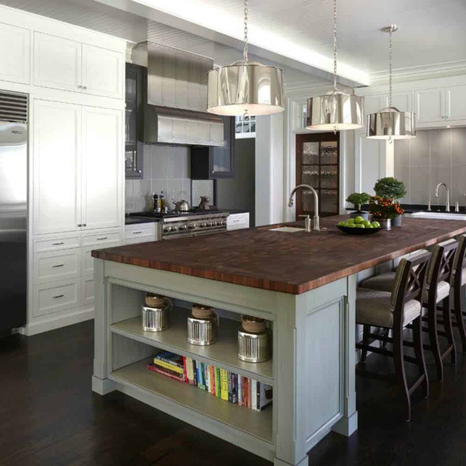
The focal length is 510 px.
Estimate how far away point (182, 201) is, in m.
6.520
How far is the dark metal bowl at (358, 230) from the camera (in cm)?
405.9
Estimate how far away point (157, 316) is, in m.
3.109
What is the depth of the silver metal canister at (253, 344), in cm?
261.9
